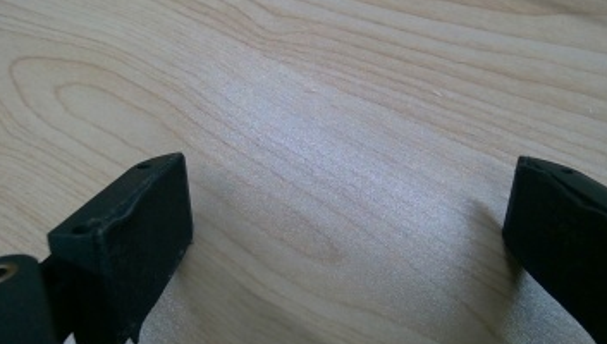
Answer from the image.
[request] Distance of point (x=515, y=337) from the lens?
[reply] 88 mm or so.
[request] Could you work out the distance between point (x=124, y=43) and point (x=177, y=245)?
[reply] It's about 82 mm.
[request] How far does the camera sit from point (x=284, y=107)?
[reply] Point (x=284, y=107) sits about 118 mm away.
